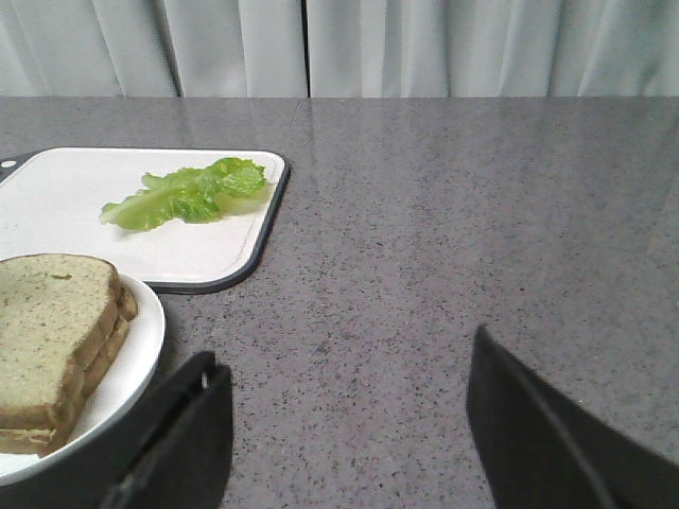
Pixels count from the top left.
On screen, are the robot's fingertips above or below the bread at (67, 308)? below
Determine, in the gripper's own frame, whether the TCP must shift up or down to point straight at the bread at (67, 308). down
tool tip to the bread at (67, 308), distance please 0.292 meters
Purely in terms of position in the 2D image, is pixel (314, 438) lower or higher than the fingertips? lower
